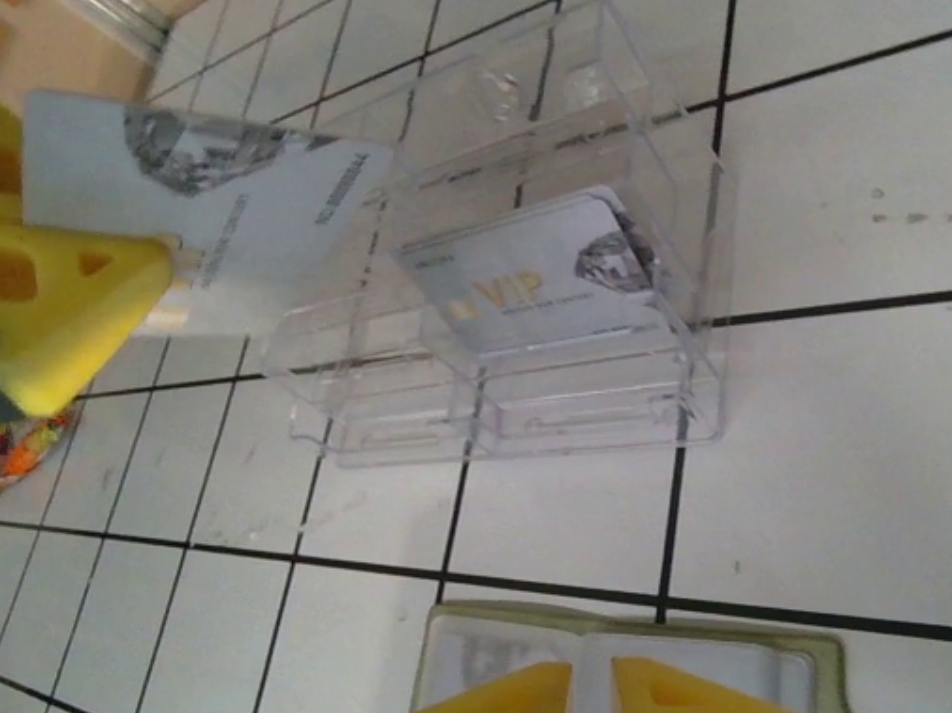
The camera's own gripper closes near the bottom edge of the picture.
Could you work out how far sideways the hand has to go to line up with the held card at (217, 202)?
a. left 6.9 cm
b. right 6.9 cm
a. left 6.9 cm
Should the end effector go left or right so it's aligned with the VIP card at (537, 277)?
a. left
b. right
a. left
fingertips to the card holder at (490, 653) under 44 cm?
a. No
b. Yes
b. Yes
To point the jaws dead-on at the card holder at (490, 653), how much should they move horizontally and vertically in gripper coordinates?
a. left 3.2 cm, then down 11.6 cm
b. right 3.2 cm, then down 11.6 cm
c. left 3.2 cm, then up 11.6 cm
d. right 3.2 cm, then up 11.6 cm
a. left 3.2 cm, then down 11.6 cm
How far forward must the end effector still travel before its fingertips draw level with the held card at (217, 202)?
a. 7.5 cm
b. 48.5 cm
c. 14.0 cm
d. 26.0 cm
a. 7.5 cm
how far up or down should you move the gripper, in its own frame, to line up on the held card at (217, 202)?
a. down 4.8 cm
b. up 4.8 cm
b. up 4.8 cm
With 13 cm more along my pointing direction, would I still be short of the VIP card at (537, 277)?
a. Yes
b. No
a. Yes
